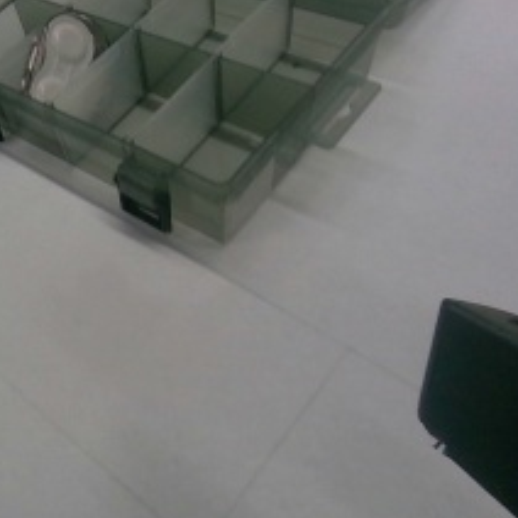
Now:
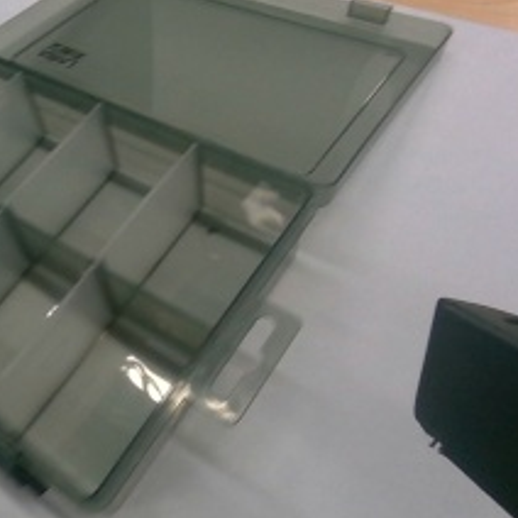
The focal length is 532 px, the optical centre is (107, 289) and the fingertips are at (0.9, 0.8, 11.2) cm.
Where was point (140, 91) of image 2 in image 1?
out of view
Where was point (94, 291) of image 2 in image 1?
[210, 83]
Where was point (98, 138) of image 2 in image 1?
out of view
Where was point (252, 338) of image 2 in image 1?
[342, 103]
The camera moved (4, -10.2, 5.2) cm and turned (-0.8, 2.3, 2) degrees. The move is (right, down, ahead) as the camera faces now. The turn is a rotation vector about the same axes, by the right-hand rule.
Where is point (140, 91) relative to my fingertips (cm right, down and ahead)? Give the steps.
Match in image 1: out of view, so can't triangulate
Estimated depth ≈ 28.5 cm
Right of the camera = (x - centre x) × depth / focal length = (140 - 107) × 28.5 / 532 = 1.8 cm
Down from the camera = (y - centre y) × depth / focal length = (91 - 289) × 28.5 / 532 = -10.6 cm
Offset = (right, down, depth) - fingertips = (1.8, -10.6, 28.5) - (0.9, 0.8, 11.2) = (0.9, -11.4, 17.3) cm
Between the fingers? no
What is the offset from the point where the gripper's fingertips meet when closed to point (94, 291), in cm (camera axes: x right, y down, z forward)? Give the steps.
Match in image 1: (210, 83)
Lens distortion: small
Without the rotation = (210, 83) rotated by (0.8, -2.3, -2) degrees = (181, 73)
Parallax in y = 73 - 291 = -218 px
Pixels from centre = 73 - 289 = -216 px
Depth = (focal length × move down - pixels from centre × move ahead) / parallax = (532 × (-10.2) - (-216) × 5.2) / (-218) = (-5426.4 - (-1123.2)) / (-218) = -4303.2 / (-218) = 19.7 cm
Right of the camera = (x - centre x) × depth / focal length = (94 - 107) × 19.7 / 532 = -0.5 cm
Down from the camera = (y - centre y) × depth / focal length = (291 - 289) × 19.7 / 532 = 0.1 cm
Offset = (right, down, depth) - fingertips = (-0.5, 0.1, 19.7) - (0.9, 0.8, 11.2) = (-1.4, -0.7, 8.5) cm
Between the fingers? no
